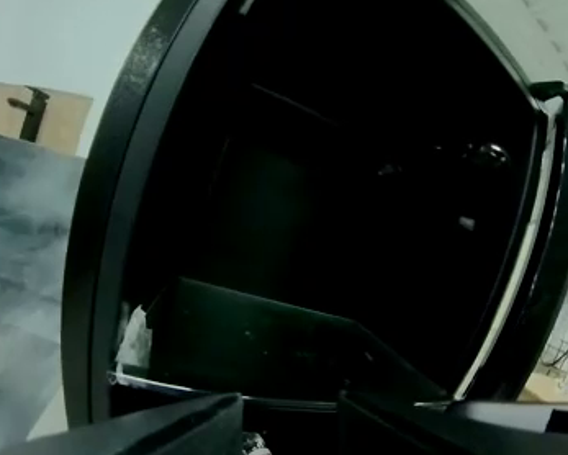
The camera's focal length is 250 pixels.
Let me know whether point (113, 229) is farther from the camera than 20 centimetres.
no

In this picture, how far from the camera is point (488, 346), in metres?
0.195 metres

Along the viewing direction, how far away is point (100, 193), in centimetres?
10.8 centimetres

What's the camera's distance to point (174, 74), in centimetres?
11.4 centimetres

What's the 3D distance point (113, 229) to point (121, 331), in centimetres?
6.9 centimetres

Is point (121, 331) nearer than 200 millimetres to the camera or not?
yes

